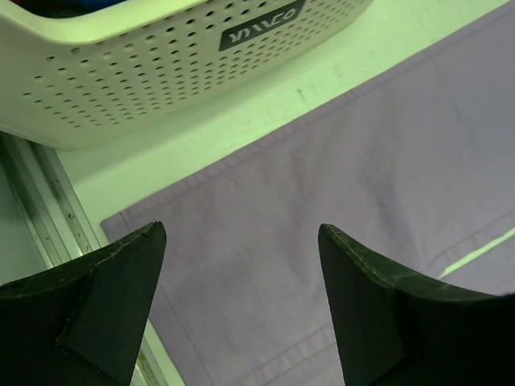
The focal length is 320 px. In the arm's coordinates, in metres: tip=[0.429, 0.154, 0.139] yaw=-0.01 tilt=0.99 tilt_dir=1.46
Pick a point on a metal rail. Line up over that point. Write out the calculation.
Metal rail: pixel (40, 201)
Spot straight below the gripper: (224, 229)
Offset right in the picture ≈ -0.153 m
Offset up in the picture ≈ 0.021 m
Picture right, in the arm's axes = (cos(yaw), sin(yaw)) = (cos(-0.01), sin(-0.01)) = (1.000, -0.010)
Picture up, in the arm's axes = (-sin(yaw), cos(yaw)) = (0.010, 1.000)
Move = offset right * picture right + offset up * picture up = -0.153 * (1.000, -0.010) + 0.021 * (0.010, 1.000) = (-0.153, 0.023) m
New position = tip + move = (0.429, 0.154) + (-0.153, 0.023) = (0.276, 0.177) m
Length of the move = sqrt((-0.153)^2 + 0.023^2) = 0.155 m
Lined up already (within 0.02 m)? 0.155 >= 0.02, so no
